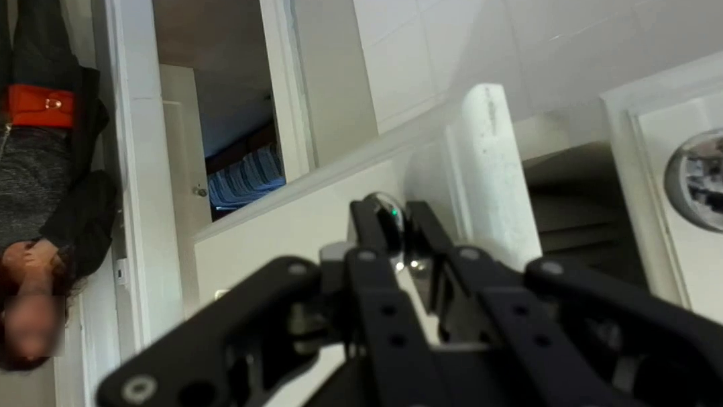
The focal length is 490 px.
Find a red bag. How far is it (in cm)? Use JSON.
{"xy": [42, 106], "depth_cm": 152.7}
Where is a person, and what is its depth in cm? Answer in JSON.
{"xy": [15, 181], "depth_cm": 149.2}
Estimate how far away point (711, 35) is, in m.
0.42
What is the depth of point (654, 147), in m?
0.18
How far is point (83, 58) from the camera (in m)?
1.94
